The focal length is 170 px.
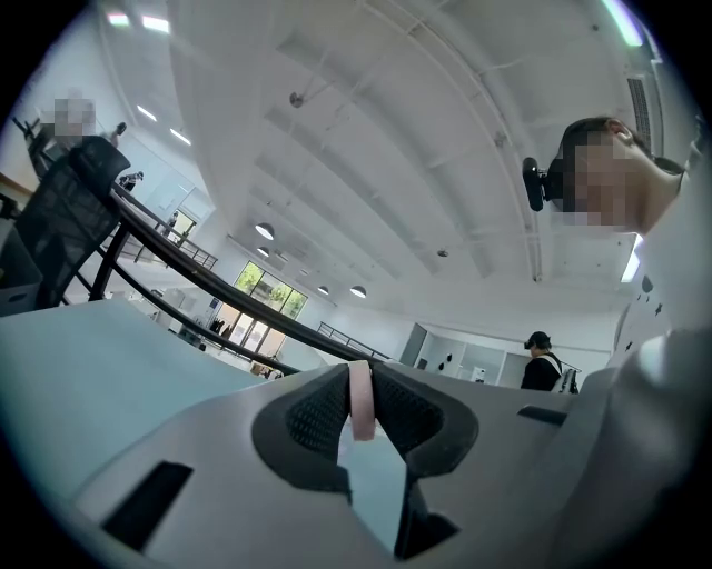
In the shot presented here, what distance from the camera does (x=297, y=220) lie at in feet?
16.624

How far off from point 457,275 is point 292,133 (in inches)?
197.04

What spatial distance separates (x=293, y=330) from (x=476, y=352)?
17.968 ft

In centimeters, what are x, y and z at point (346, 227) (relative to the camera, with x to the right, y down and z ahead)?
(-29.6, -154.4, 461.2)

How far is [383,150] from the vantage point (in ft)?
7.305

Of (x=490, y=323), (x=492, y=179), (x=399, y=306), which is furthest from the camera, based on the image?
(x=399, y=306)

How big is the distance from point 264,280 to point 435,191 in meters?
6.387

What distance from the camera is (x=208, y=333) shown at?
22.40 inches

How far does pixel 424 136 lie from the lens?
1.730 m

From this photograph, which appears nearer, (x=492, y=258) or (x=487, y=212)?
(x=487, y=212)

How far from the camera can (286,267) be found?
6.243 m

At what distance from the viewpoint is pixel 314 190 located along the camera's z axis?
3.881m

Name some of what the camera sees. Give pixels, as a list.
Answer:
- pink tape measure case [362,401]

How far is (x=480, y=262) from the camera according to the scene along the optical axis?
3.126 metres

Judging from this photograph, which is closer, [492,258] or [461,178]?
[461,178]

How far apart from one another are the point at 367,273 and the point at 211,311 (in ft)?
21.380

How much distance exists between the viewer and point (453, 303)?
4098 mm

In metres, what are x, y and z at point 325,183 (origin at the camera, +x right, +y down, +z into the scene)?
(-0.722, -2.241, 3.492)
